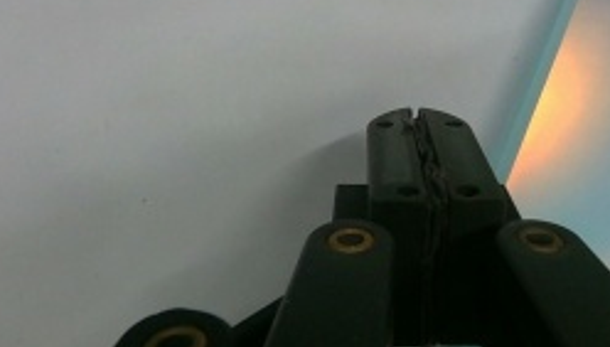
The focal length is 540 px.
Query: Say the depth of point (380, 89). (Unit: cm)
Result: 12.1 cm
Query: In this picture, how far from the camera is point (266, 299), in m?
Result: 0.104 m
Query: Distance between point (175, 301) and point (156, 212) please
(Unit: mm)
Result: 19 mm
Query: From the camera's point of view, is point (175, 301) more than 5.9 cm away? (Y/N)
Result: Y
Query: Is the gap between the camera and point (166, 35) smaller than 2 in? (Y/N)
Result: N
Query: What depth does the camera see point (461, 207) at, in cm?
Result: 7.1 cm
